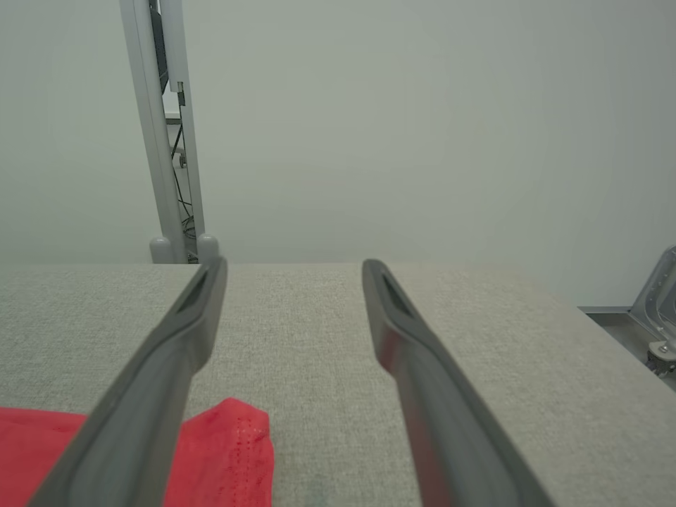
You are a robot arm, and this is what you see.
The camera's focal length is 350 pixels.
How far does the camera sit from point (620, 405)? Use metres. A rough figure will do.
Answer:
0.23 m
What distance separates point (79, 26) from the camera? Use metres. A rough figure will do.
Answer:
0.43 m
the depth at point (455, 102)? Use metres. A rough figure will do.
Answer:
0.56 m
